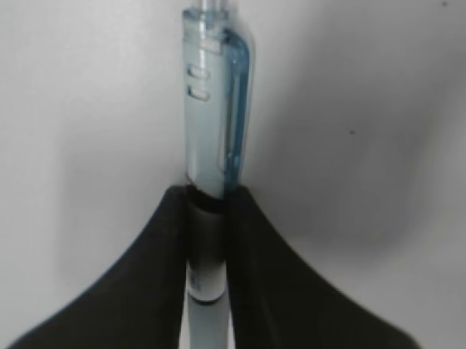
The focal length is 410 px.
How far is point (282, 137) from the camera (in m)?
0.10
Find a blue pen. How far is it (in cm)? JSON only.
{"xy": [215, 51], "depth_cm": 9.2}
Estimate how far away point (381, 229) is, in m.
0.12
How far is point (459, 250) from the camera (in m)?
0.12
